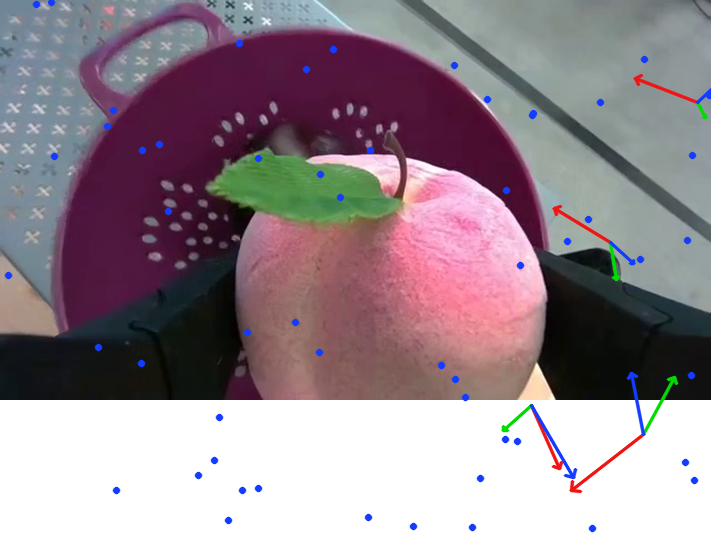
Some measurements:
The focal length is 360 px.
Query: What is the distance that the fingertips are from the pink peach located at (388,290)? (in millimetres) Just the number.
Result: 37
